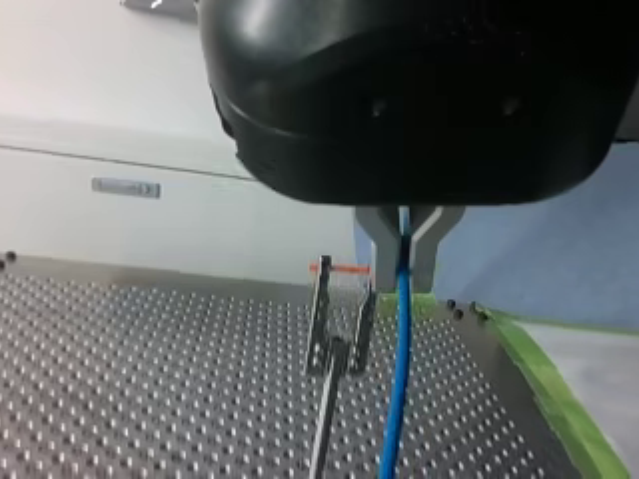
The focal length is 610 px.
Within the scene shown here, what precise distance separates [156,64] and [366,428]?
1089mm

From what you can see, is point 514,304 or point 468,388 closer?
point 468,388

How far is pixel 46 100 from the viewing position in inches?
52.32

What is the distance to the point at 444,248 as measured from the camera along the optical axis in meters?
0.99

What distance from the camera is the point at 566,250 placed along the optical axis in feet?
3.17

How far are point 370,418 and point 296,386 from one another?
6.9 centimetres

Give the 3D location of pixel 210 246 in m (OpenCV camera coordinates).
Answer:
(-0.203, 0.013, 1.149)

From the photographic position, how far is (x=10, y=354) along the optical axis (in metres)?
0.48

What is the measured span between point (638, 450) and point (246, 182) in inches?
32.21

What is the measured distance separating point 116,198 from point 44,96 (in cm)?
36.6

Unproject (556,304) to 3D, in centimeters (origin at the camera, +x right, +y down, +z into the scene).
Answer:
(35.0, 9.6, 88.0)

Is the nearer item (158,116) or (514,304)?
(514,304)

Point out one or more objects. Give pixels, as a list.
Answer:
- clip (336, 324)
- blue cable (396, 390)

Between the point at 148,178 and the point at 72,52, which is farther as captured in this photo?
the point at 72,52

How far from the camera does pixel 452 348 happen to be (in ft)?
2.00

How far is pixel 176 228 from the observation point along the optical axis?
1.14 meters

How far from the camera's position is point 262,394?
47.5cm

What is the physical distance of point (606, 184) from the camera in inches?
42.57
